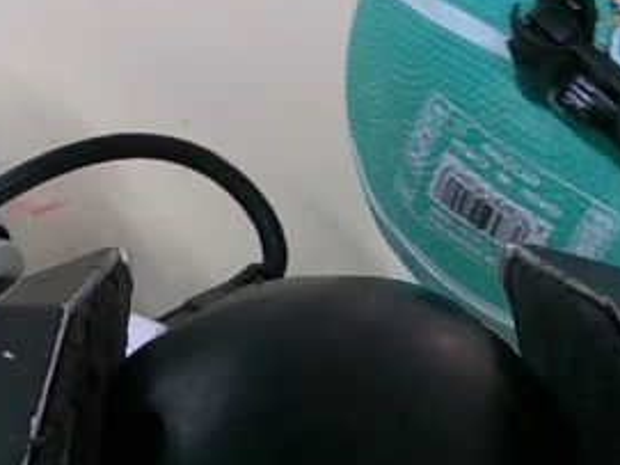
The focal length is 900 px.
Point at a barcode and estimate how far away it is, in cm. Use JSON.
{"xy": [460, 193], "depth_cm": 23.1}
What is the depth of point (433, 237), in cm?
24.6
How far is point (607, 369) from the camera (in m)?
0.073
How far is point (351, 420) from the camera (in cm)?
7.6
